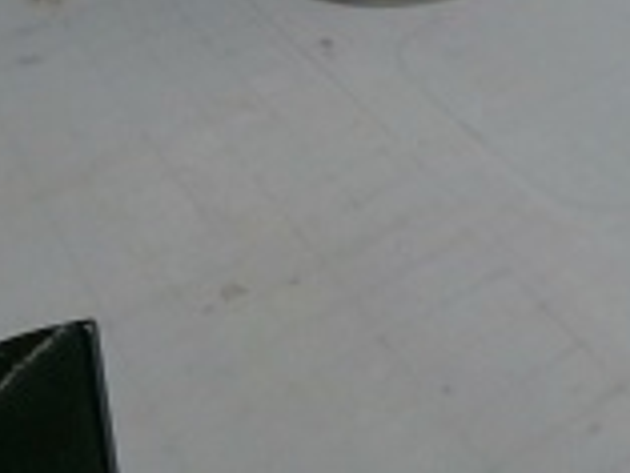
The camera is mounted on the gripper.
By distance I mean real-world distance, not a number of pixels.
Between the point at (x=315, y=466) and the point at (x=6, y=198), the distance is 7.1 inches.
Between the point at (x=14, y=262) and the point at (x=467, y=446), the distance is 7.1 inches.
Between the point at (x=150, y=190) and the point at (x=491, y=406), the distance is 6.4 inches.
The distance between the camera and the point at (x=14, y=262) comes out to 12.9 inches.
Measured from the camera, the point at (x=467, y=446) is 9.4 inches away.
The distance between the lens and the point at (x=6, y=198) is 14.0 inches.
The range from the camera to the point at (x=315, y=466) is 9.6 inches.
Of the point at (x=571, y=254) and the point at (x=150, y=190), the one farther from the camera is the point at (x=150, y=190).
